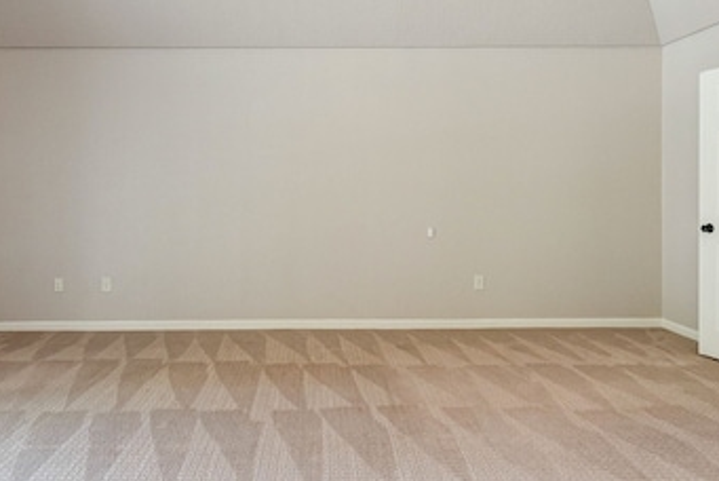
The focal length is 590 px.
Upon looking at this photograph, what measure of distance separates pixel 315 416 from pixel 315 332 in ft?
6.94

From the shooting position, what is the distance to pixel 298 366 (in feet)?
15.3

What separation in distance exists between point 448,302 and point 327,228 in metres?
1.41

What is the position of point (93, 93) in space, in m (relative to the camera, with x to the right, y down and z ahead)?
(-2.63, -1.45, 5.63)

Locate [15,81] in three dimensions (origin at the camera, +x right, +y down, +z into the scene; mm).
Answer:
(-3380, -1566, 5541)

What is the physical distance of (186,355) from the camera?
16.2 ft

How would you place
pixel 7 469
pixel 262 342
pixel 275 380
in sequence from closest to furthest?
pixel 7 469 < pixel 275 380 < pixel 262 342

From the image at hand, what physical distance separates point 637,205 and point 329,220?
10.1 ft

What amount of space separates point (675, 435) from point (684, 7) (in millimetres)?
3798

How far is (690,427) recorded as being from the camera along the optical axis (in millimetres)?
3584

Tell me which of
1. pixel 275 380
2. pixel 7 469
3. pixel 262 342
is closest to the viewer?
pixel 7 469

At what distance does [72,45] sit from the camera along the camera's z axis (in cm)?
551

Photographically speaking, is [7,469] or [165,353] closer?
[7,469]

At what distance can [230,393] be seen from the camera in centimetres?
402

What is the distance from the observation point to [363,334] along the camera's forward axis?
568 cm

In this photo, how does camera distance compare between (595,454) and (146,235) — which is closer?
(595,454)

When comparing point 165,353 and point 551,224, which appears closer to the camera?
point 165,353

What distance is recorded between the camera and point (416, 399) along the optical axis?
3967 mm

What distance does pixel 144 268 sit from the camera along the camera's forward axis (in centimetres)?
577

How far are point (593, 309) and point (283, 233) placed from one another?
3175 mm

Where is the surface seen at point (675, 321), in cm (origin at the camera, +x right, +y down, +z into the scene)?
(301, 76, 592)

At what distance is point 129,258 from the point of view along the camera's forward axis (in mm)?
5760

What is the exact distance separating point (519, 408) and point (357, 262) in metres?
2.48
